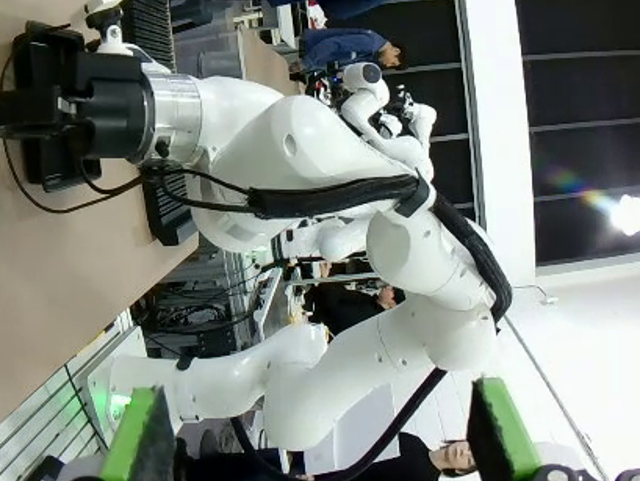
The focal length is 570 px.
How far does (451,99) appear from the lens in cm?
523.1

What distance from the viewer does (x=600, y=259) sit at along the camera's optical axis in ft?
17.255

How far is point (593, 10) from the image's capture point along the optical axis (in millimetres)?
4660

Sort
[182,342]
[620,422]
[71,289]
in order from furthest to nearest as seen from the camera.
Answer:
1. [620,422]
2. [182,342]
3. [71,289]

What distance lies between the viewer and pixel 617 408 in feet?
10.510

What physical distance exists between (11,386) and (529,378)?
387.6cm

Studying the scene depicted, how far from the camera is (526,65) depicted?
15.995ft

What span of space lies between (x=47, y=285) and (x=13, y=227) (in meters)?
0.087

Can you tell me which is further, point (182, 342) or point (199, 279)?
point (182, 342)

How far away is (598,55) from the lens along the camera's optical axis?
15.627 ft

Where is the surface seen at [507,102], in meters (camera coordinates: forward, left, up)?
(4.962, -1.751, 1.271)

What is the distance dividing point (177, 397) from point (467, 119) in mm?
4757

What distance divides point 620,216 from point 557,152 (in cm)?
94.1

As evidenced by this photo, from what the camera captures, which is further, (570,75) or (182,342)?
(570,75)

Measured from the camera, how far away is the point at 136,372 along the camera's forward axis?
3.221ft

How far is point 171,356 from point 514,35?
4212 mm

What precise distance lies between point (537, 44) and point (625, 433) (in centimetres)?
354.1

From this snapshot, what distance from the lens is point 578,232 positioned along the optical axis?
206.01 inches

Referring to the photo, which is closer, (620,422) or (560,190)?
(620,422)

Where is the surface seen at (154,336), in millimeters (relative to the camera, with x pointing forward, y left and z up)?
(2314, 703, -409)

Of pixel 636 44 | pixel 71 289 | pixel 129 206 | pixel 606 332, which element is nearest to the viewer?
pixel 71 289

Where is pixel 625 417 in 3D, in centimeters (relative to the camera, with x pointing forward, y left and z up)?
(308.6, -191.1, -113.0)

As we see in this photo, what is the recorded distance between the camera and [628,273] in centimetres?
491.7
